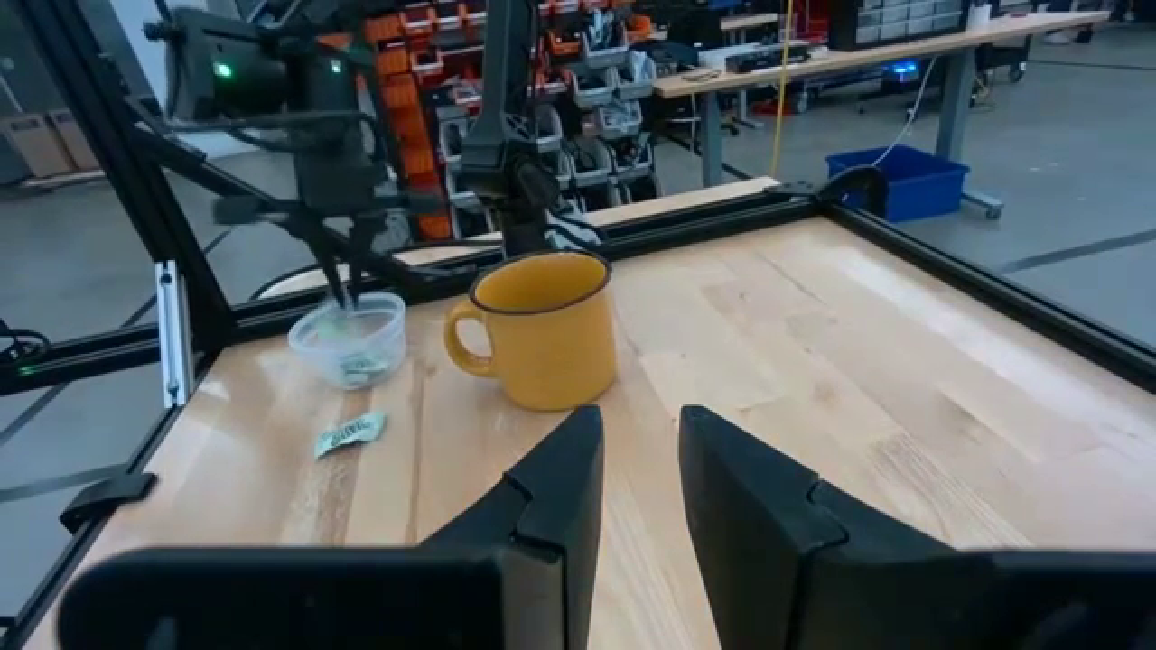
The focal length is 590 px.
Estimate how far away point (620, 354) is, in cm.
51.6
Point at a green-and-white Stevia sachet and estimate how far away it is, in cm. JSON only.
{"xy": [358, 430], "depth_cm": 47.1}
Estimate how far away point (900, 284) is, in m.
0.548
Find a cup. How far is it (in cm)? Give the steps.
Pixel: (551, 282)
Endpoints: (524, 257), (534, 408)
Size in the image = sqrt((534 - 524)**2 + (408 - 257)**2) = 151 px
Physical size ~ 12.6 cm
Distance from the camera = focal length * physical size / size in the image = 590 * 12.6 / 151 = 49.2 cm
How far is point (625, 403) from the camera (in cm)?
45.3
